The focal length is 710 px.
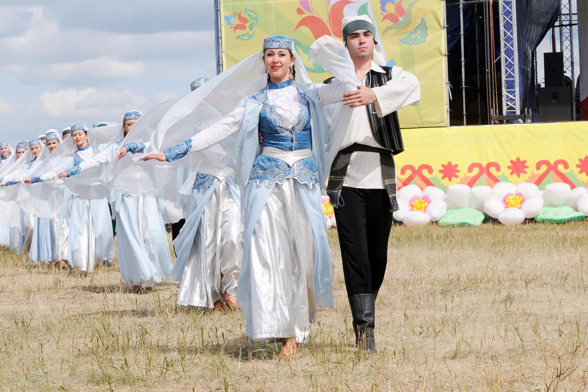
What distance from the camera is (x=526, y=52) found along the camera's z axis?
1853cm

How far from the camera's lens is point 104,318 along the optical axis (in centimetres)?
538

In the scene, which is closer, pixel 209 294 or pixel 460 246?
pixel 209 294

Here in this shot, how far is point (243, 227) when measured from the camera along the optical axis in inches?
237

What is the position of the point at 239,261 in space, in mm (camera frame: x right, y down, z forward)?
(-458, 545, 5922)

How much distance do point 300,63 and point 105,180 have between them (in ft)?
6.36

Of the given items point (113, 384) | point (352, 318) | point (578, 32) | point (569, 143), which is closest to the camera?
point (113, 384)

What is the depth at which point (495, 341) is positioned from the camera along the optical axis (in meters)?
4.17

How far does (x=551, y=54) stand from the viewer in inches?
763

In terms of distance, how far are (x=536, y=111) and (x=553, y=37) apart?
18.5 feet

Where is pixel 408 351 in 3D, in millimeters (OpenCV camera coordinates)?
(645, 872, 3988)

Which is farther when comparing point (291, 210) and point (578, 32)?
point (578, 32)

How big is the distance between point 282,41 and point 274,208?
1006mm

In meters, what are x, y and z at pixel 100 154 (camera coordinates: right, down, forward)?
(-1.93, -0.41, 7.10)

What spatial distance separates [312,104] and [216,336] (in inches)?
60.6

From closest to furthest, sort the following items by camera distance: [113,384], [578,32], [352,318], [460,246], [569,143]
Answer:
[113,384]
[352,318]
[460,246]
[569,143]
[578,32]

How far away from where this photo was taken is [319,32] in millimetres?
13750

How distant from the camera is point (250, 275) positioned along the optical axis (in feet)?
13.2

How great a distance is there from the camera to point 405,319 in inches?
188

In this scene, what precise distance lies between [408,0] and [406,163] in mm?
3129

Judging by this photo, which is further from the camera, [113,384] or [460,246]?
[460,246]

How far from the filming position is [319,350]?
4023 mm

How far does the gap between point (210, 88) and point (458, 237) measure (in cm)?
631
